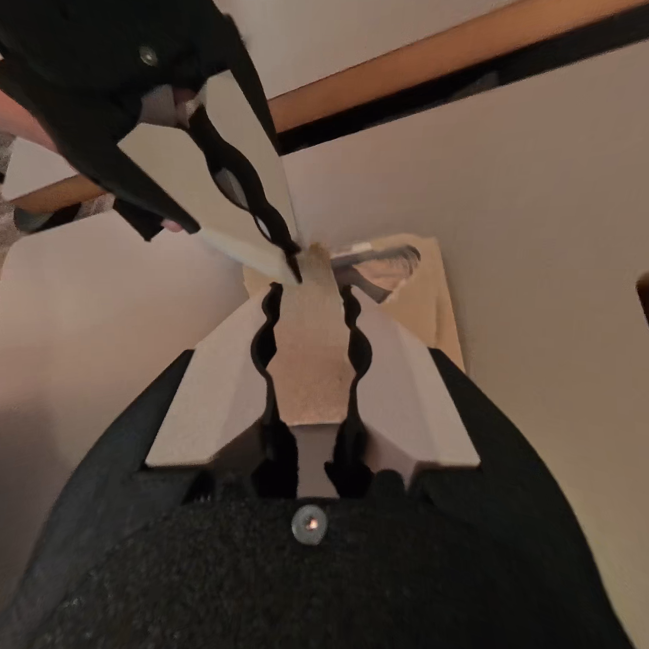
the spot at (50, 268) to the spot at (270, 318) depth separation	8.5 inches.
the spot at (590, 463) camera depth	6.2 inches.
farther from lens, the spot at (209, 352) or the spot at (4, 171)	The spot at (4, 171).
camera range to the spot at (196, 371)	3.3 inches.
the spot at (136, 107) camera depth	4.3 inches.
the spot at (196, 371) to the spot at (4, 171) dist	110.1 inches.
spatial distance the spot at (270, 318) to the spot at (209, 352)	1.0 inches.
